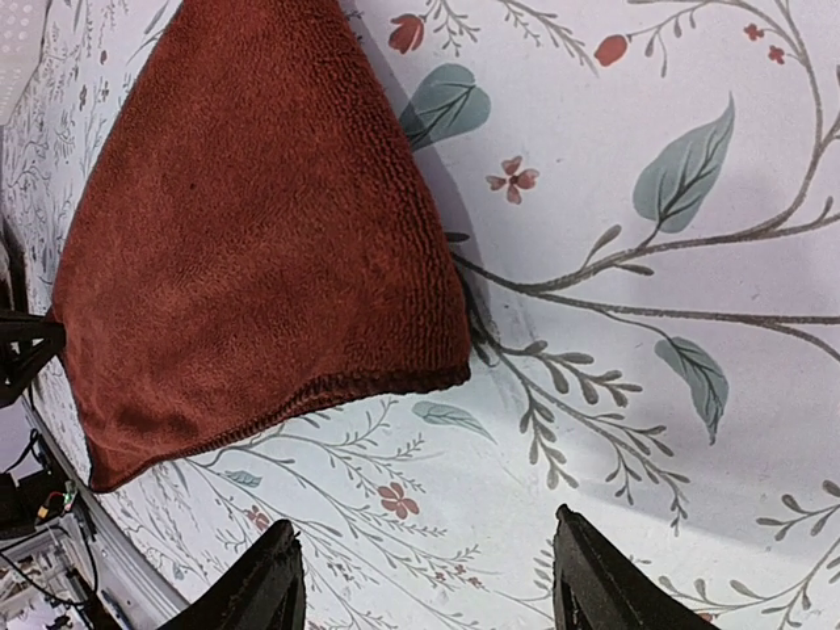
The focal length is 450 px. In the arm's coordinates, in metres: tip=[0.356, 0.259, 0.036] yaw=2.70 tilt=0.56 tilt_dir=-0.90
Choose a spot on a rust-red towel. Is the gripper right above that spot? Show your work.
Rust-red towel: at (257, 276)
Where the gripper would land: (478, 480)
Gap right in the image ≈ -0.067 m
Gap up in the image ≈ 0.056 m
Image right, in the arm's axes = (cos(yaw), sin(yaw)) = (cos(2.70), sin(2.70)) = (-0.904, 0.427)
Image up, in the arm's axes = (-sin(yaw), cos(yaw)) = (-0.427, -0.904)
Move = gap right × image right + gap up × image up = -0.067 × (-0.904, 0.427) + 0.056 × (-0.427, -0.904) = (0.037, -0.079) m
New position = tip + move = (0.356, 0.259) + (0.037, -0.079) = (0.393, 0.180) m
Distance to move = √(0.037² + (-0.079)²) = 0.087 m
Lined up (within 0.02 m)? 0.087 ≥ 0.02, so no
